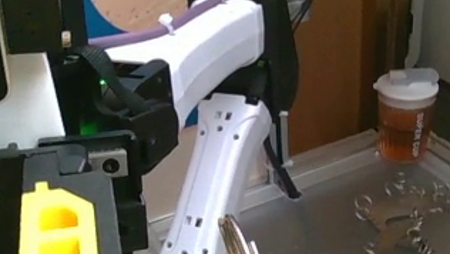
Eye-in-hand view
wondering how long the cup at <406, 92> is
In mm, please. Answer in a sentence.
Physically, the cup at <406, 92> is about 146 millimeters in length.

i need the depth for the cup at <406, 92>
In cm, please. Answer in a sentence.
In this image, the depth of the cup at <406, 92> is roughly 83.4 centimeters.

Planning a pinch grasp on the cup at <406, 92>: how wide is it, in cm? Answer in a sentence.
Width-wise, the cup at <406, 92> comes in at 7.9 centimeters.

